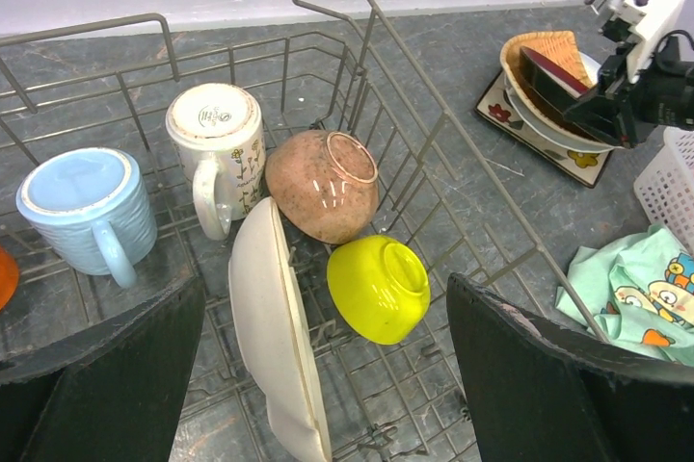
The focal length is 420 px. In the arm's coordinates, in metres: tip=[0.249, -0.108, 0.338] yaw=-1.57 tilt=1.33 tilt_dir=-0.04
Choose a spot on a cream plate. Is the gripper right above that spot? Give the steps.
Cream plate: pixel (271, 326)
Where the gripper would land: (299, 335)
Gap right in the image ~ -0.016 m
Gap up in the image ~ 0.005 m
Image right, in the arm's axes = (cos(yaw), sin(yaw)) = (cos(-1.57), sin(-1.57)) = (0.001, -1.000)
Image up, in the arm's axes = (-sin(yaw), cos(yaw)) = (1.000, 0.001)
Move = gap right * image right + gap up * image up = -0.016 * (0.001, -1.000) + 0.005 * (1.000, 0.001) = (0.005, 0.016) m
Target = tip + move = (0.249, -0.108) + (0.005, 0.016) = (0.254, -0.092) m
Length of the move = sqrt(0.005**2 + 0.016**2) = 0.017 m
Lined up (within 0.02 m)? 0.017 < 0.02, so yes
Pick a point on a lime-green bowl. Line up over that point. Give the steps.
Lime-green bowl: pixel (377, 289)
Where the gripper would land: (299, 335)
Gap right in the image ~ 0.080 m
Gap up in the image ~ 0.066 m
Image right, in the arm's axes = (cos(yaw), sin(yaw)) = (cos(-1.57), sin(-1.57)) = (0.001, -1.000)
Image up, in the arm's axes = (-sin(yaw), cos(yaw)) = (1.000, 0.001)
Move = gap right * image right + gap up * image up = 0.080 * (0.001, -1.000) + 0.066 * (1.000, 0.001) = (0.066, -0.080) m
Target = tip + move = (0.249, -0.108) + (0.066, -0.080) = (0.315, -0.188) m
Length of the move = sqrt(0.066**2 + (-0.080)**2) = 0.104 m
Already lined up (within 0.02 m)? 0.104 >= 0.02, so no
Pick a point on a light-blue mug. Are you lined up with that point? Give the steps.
Light-blue mug: pixel (88, 206)
Where the gripper would land: (299, 335)
Gap right in the image ~ -0.169 m
Gap up in the image ~ 0.122 m
Image right, in the arm's axes = (cos(yaw), sin(yaw)) = (cos(-1.57), sin(-1.57)) = (0.001, -1.000)
Image up, in the arm's axes = (-sin(yaw), cos(yaw)) = (1.000, 0.001)
Move = gap right * image right + gap up * image up = -0.169 * (0.001, -1.000) + 0.122 * (1.000, 0.001) = (0.122, 0.169) m
Target = tip + move = (0.249, -0.108) + (0.122, 0.169) = (0.371, 0.061) m
Length of the move = sqrt(0.122**2 + 0.169**2) = 0.208 m
Lined up (within 0.02 m)? 0.208 >= 0.02, so no
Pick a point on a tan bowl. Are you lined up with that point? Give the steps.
Tan bowl: pixel (319, 183)
Where the gripper would land: (299, 335)
Gap right in the image ~ 0.025 m
Gap up in the image ~ 0.162 m
Image right, in the arm's axes = (cos(yaw), sin(yaw)) = (cos(-1.57), sin(-1.57)) = (0.001, -1.000)
Image up, in the arm's axes = (-sin(yaw), cos(yaw)) = (1.000, 0.001)
Move = gap right * image right + gap up * image up = 0.025 * (0.001, -1.000) + 0.162 * (1.000, 0.001) = (0.162, -0.025) m
Target = tip + move = (0.249, -0.108) + (0.162, -0.025) = (0.411, -0.133) m
Length of the move = sqrt(0.162**2 + (-0.025)**2) = 0.164 m
Lined up (within 0.02 m)? 0.164 >= 0.02, so no
